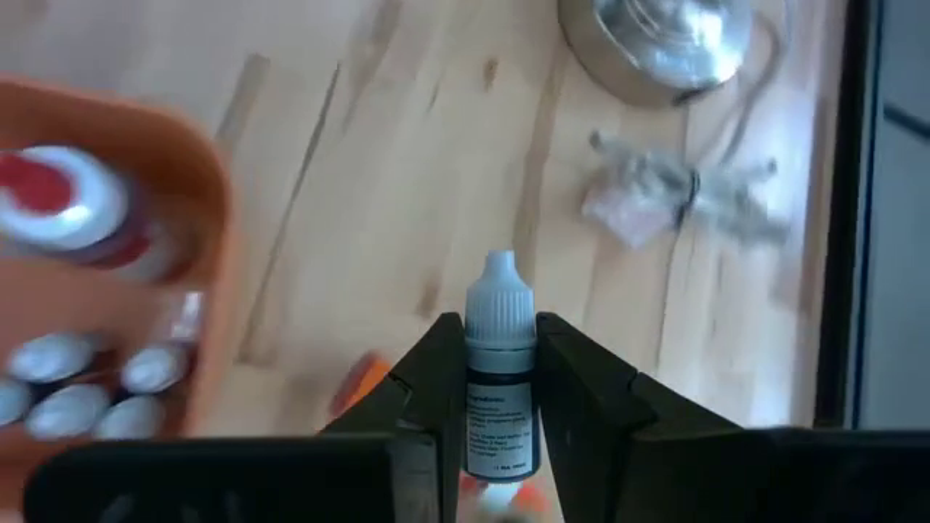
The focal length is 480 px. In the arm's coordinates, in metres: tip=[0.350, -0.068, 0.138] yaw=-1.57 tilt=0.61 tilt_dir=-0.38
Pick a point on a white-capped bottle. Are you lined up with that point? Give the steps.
White-capped bottle: pixel (497, 381)
Where the gripper would land, going straight down: (508, 340)
Error right in the picture: about -0.007 m
Error up in the picture: about -0.008 m
Picture right, in the arm's axes = (cos(yaw), sin(yaw)) = (cos(-1.57), sin(-1.57)) = (0.001, -1.000)
Picture up, in the arm's axes = (-sin(yaw), cos(yaw)) = (1.000, 0.001)
Move = error right * picture right + error up * picture up = -0.007 * (0.001, -1.000) + (-0.008) * (1.000, 0.001) = (-0.008, 0.007) m
Target = tip + move = (0.350, -0.068) + (-0.008, 0.007) = (0.342, -0.061) m
Length of the move = sqrt((-0.008)^2 + 0.007^2) = 0.011 m
Lined up (within 0.02 m)? 0.011 < 0.02, so yes
